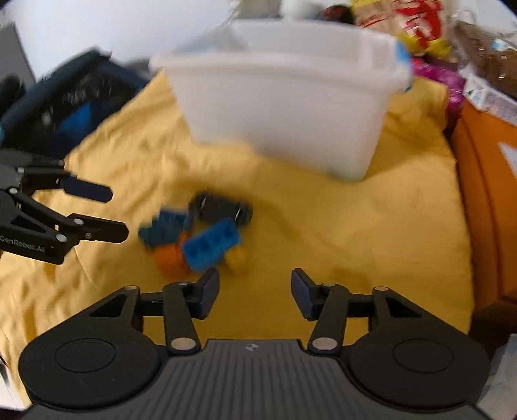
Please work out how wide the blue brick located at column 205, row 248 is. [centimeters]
~2.9 cm

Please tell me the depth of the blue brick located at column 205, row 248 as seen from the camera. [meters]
~0.206 m

